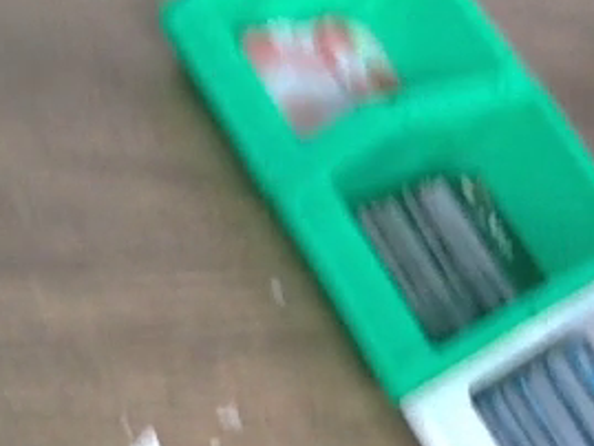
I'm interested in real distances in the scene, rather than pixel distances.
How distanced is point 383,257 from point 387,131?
0.074 m

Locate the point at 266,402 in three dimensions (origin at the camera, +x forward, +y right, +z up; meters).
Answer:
(0.400, -0.014, -0.082)

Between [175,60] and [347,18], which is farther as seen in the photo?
[347,18]

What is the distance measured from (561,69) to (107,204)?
430 mm

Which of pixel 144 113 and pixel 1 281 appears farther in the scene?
pixel 144 113

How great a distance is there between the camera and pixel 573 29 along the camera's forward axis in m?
0.744

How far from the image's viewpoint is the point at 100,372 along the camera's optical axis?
1.217ft

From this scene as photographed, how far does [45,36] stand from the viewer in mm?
456

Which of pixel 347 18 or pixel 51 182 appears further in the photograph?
pixel 347 18

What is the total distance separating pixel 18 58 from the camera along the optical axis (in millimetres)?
441

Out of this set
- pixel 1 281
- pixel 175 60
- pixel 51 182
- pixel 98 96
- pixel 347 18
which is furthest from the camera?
pixel 347 18

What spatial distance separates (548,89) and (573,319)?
1.003 feet

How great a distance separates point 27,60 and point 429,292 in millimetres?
239

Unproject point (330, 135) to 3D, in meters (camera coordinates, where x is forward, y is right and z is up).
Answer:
(0.426, 0.017, 0.043)

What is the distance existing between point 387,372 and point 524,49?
37.6 cm

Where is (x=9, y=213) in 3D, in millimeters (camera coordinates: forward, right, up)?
(392, -127, 5)

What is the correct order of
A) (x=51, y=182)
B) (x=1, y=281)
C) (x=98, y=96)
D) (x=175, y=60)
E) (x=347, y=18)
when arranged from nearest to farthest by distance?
(x=1, y=281) → (x=51, y=182) → (x=98, y=96) → (x=175, y=60) → (x=347, y=18)

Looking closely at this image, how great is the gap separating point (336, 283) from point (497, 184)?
6.65 inches

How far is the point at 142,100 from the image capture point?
18.25 inches

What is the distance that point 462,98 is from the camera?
0.461 metres

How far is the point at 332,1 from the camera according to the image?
53.6 cm

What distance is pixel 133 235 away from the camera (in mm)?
416

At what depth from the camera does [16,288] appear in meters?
0.374
